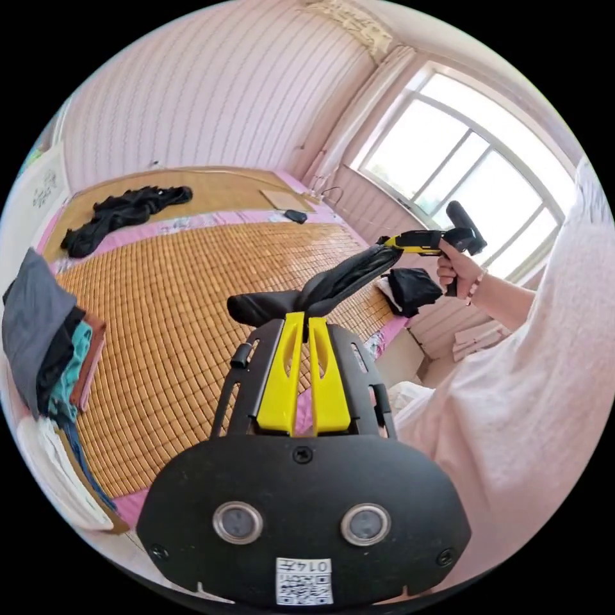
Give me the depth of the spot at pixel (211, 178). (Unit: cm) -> 109.3
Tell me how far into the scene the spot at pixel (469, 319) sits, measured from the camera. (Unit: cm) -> 152.0
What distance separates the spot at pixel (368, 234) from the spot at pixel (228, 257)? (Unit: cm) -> 177.7
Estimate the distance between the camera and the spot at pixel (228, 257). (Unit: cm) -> 75.5
